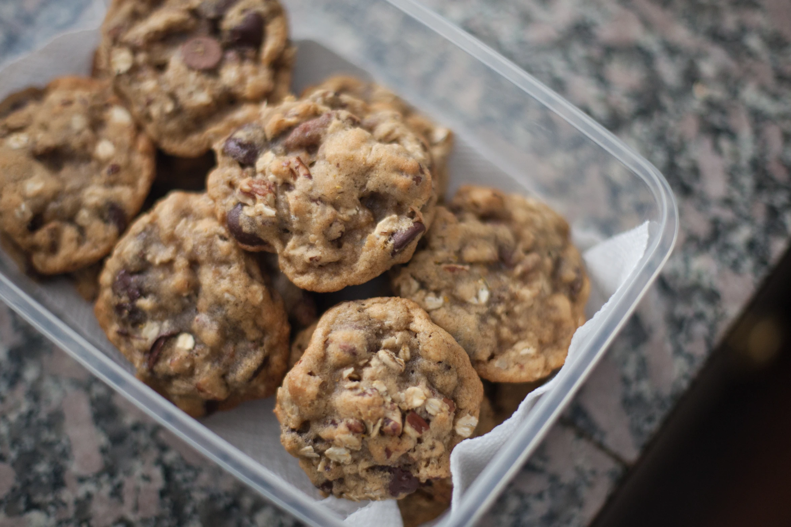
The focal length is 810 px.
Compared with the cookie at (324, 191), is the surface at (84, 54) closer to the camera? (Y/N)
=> N
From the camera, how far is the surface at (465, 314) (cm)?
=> 28 cm.
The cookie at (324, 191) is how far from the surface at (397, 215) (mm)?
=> I'd say 25 mm.
